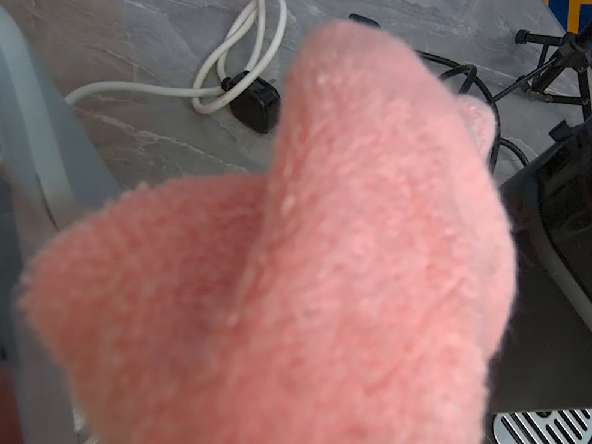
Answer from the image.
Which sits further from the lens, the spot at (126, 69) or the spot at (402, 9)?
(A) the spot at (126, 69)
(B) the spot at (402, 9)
B

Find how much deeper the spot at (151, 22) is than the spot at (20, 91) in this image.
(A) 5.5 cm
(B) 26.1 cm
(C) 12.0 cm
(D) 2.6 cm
B

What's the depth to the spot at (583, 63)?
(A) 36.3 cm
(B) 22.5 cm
A

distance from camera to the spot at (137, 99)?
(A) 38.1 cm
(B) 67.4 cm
A

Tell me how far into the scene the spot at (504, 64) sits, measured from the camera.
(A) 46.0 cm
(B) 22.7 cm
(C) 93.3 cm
A

